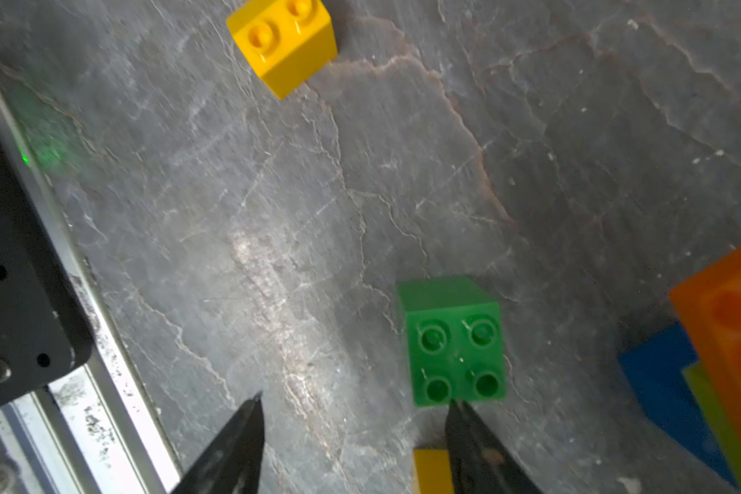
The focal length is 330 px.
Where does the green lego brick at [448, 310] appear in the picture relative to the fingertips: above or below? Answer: Above
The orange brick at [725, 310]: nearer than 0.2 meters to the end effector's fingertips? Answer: Yes
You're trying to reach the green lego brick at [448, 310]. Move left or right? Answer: right
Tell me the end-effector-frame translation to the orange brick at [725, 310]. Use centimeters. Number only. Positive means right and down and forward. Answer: 9.6, -3.0, 0.7
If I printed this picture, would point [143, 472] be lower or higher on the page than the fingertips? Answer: Lower
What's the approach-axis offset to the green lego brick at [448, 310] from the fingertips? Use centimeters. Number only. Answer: 2.5
